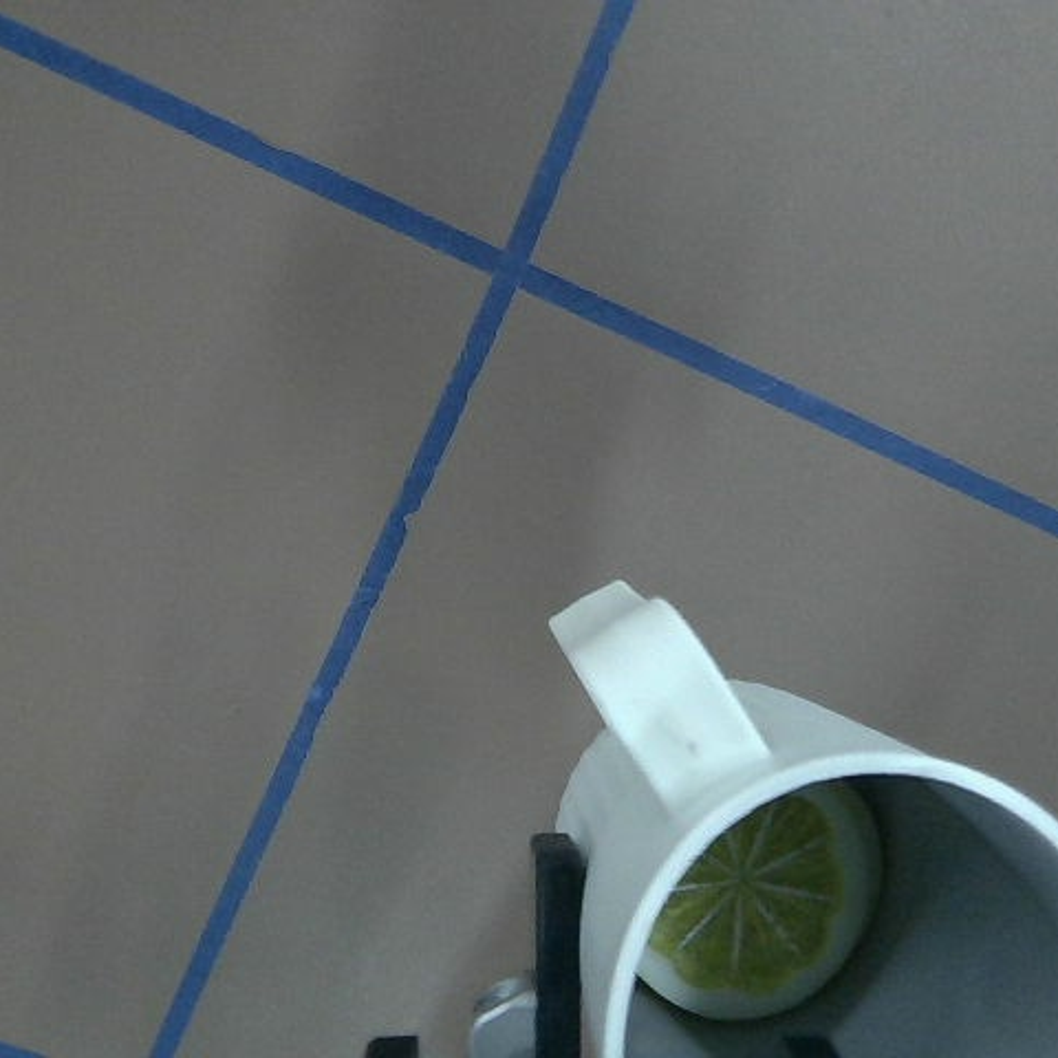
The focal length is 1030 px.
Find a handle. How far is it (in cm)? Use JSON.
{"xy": [655, 688], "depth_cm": 18.2}
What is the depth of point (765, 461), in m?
0.404
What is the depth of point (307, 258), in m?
0.375
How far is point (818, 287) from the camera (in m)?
0.389
